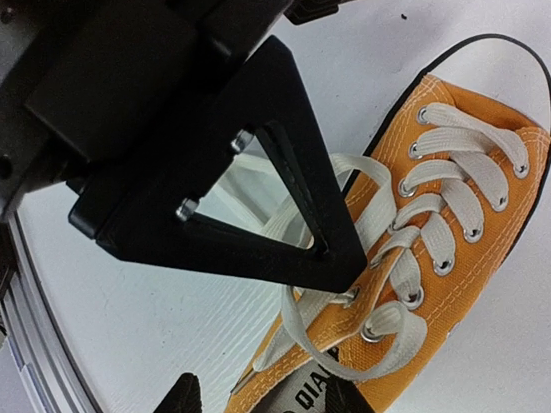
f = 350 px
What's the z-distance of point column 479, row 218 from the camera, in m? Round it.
0.11 metres
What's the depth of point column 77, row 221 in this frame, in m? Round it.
0.07 metres
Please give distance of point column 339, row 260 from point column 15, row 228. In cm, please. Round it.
40 centimetres
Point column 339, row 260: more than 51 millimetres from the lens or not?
Yep
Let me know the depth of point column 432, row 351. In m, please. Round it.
0.11 metres
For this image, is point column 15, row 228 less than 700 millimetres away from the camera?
Yep
